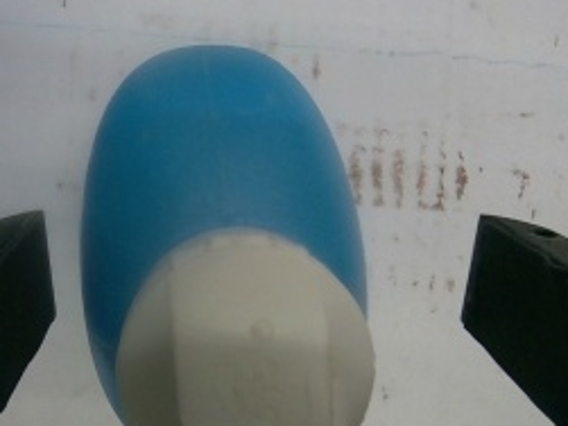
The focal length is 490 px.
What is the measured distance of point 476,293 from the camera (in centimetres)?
10.1

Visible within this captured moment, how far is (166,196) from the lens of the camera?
2.99 inches

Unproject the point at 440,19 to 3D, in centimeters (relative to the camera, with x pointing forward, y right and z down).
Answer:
(25.9, 7.7, -9.7)

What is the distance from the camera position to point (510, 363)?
0.09 metres

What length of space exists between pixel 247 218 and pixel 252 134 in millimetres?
17

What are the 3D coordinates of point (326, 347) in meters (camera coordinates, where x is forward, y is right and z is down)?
(0.058, 0.005, 0.015)

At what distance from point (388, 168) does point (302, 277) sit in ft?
0.69

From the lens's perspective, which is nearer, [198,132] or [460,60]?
[198,132]

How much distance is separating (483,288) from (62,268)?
20.1cm

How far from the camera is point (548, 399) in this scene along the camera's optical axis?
8.5 cm

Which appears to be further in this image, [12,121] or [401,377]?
[401,377]

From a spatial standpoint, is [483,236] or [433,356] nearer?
[483,236]

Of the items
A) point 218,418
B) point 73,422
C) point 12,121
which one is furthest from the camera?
point 73,422

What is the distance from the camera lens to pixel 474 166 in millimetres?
273

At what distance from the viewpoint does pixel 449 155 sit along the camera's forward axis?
0.27 m

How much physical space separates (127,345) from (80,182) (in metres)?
0.19

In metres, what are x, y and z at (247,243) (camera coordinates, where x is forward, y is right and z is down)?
(0.065, -0.005, 0.004)

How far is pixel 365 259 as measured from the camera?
26.7 centimetres

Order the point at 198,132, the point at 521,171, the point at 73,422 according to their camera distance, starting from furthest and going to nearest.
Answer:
the point at 521,171, the point at 73,422, the point at 198,132

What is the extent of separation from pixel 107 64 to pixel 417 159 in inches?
6.45

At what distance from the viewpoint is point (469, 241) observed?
278mm

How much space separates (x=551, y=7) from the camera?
27.0 centimetres
